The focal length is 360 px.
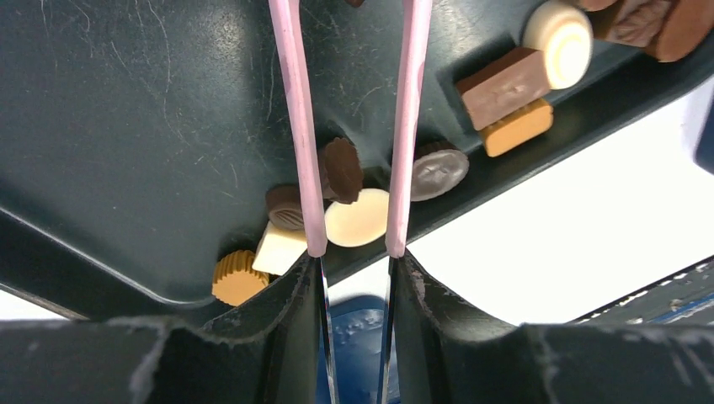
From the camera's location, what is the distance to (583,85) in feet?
0.578

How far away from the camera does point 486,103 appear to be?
6.20 inches

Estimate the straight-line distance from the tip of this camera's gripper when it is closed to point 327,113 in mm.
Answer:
63

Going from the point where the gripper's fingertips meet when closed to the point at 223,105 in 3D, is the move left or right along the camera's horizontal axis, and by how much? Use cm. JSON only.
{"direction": "left", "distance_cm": 5.7}

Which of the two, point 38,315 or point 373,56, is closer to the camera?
point 373,56

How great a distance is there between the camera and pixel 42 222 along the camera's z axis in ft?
0.567

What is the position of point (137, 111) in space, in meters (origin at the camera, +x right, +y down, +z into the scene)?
(-0.093, -0.038, 0.150)

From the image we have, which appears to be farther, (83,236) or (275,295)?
(83,236)

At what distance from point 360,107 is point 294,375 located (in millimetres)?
123

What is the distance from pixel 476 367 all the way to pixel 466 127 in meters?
0.154

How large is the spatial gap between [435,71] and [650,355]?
0.485 feet

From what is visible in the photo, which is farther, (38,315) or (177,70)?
(38,315)

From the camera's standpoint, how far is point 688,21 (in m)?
0.149

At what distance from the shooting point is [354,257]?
0.639ft

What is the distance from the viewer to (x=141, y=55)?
0.137m

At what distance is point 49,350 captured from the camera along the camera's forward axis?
32 mm

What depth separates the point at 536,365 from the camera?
0.031 m

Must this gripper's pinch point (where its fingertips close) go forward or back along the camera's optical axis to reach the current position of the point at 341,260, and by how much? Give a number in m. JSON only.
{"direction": "forward", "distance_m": 0.048}

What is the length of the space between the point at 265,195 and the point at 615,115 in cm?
17.1

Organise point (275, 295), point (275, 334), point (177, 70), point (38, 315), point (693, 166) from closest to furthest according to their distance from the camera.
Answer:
1. point (275, 334)
2. point (275, 295)
3. point (177, 70)
4. point (38, 315)
5. point (693, 166)

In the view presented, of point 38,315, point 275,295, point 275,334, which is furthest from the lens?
point 38,315

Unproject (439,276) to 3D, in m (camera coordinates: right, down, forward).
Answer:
(0.052, 0.050, 0.250)

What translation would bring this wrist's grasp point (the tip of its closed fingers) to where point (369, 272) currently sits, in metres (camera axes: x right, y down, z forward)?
(0.006, 0.026, 0.085)

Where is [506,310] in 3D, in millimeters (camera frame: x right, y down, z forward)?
(116, 87, 292)

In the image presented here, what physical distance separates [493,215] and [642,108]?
9.1 cm

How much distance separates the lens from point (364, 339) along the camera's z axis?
0.869 feet

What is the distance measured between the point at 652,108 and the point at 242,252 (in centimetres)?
21.3
